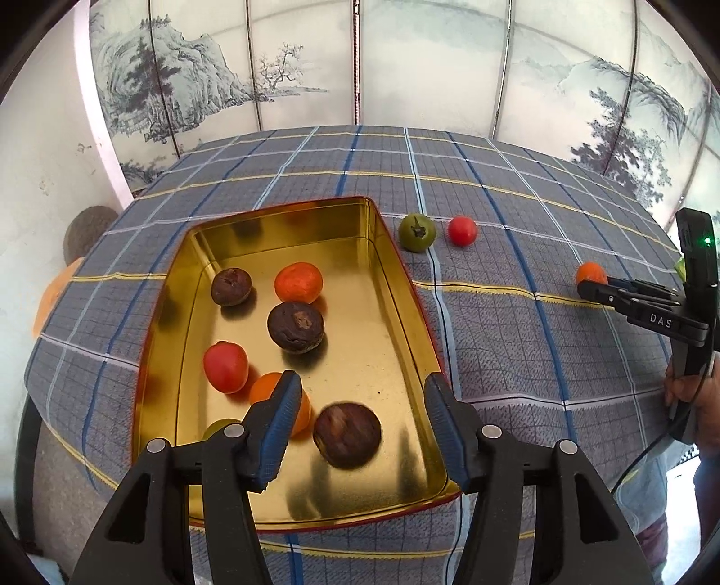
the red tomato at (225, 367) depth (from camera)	6 inches
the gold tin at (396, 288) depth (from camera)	8 inches
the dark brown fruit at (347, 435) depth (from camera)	5 inches
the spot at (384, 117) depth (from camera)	31 inches
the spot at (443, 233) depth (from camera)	11 inches
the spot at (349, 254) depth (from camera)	10 inches
